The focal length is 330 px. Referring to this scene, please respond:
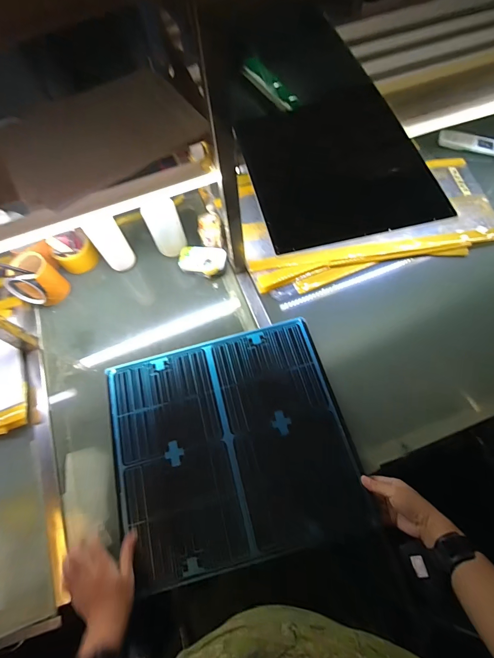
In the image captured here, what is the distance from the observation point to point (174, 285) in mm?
948

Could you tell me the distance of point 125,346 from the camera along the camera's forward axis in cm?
102.7

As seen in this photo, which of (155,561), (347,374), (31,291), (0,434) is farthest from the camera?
(347,374)

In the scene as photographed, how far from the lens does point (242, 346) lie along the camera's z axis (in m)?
0.725

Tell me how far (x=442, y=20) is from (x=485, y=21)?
0.249 ft

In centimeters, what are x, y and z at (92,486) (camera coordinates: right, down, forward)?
(-29.1, 29.7, 62.1)

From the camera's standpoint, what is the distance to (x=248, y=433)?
0.646m

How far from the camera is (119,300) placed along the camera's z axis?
0.925 metres

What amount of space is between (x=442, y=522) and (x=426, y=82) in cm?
71.9

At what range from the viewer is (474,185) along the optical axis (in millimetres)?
872

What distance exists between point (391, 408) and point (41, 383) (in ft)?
2.551

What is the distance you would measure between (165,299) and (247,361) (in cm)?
37.6

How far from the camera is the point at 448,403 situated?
2.316 ft

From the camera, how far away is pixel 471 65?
0.573 meters

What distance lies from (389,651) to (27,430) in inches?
26.84

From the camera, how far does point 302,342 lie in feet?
2.363

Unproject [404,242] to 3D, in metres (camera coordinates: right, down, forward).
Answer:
(0.388, -0.214, 0.812)

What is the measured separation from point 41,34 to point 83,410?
142.4 cm

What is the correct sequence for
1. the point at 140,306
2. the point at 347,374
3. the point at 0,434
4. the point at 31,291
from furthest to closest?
the point at 140,306 > the point at 347,374 > the point at 31,291 > the point at 0,434

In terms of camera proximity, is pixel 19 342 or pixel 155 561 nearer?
pixel 155 561

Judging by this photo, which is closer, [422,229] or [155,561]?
[155,561]

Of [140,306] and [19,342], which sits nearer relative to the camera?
[19,342]

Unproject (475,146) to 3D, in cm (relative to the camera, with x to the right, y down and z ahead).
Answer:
(63.2, -50.5, 91.1)
